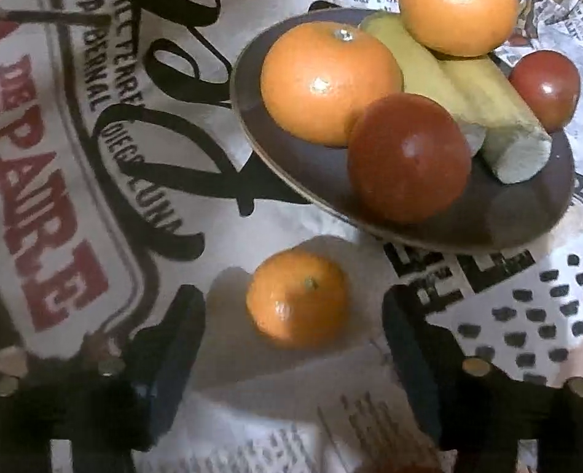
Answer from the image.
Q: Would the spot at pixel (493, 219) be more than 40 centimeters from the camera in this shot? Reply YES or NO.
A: NO
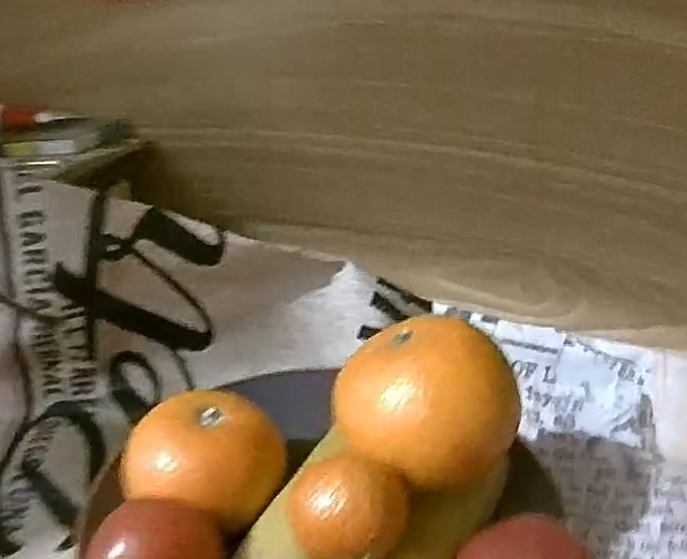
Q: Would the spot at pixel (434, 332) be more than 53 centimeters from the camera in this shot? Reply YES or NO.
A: NO
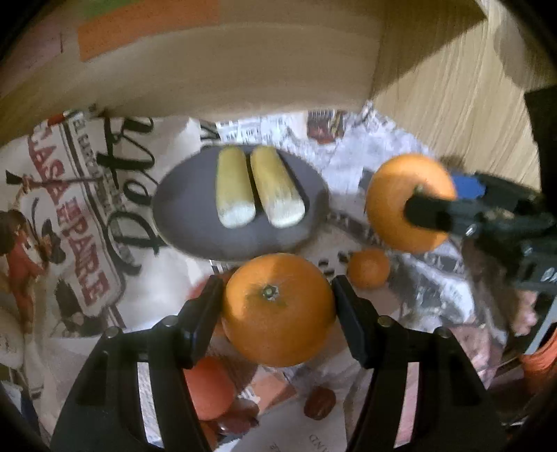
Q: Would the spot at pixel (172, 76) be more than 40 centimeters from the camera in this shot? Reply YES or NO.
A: NO
